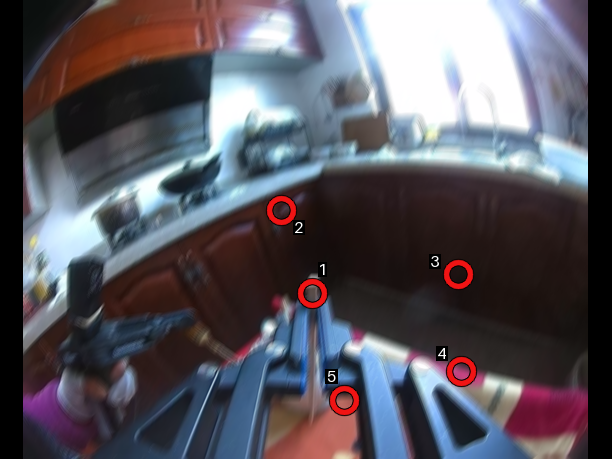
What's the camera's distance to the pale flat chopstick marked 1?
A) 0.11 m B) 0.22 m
A

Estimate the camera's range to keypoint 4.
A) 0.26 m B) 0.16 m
A

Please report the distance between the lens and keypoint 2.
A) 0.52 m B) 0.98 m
B

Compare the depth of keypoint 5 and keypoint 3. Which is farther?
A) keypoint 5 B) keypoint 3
B

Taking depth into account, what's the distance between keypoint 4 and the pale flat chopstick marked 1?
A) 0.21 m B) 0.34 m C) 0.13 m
B

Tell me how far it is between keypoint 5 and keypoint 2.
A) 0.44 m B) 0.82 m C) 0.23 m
B

